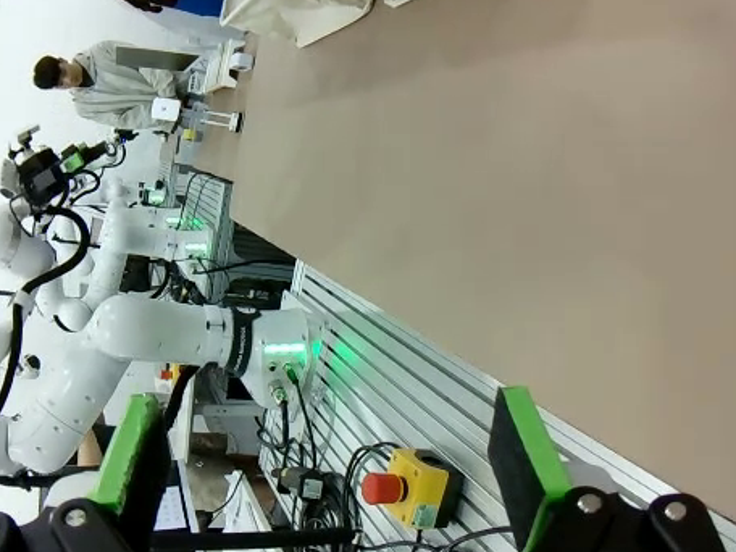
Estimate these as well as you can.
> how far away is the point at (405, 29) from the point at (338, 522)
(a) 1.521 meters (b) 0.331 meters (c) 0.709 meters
(c)
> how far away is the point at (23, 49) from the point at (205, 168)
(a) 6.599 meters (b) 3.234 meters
(b)
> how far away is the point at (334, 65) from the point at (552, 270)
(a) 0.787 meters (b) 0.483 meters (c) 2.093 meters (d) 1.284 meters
(b)
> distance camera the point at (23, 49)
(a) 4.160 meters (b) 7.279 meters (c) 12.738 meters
(a)
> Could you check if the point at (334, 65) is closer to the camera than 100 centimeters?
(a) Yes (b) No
(a)
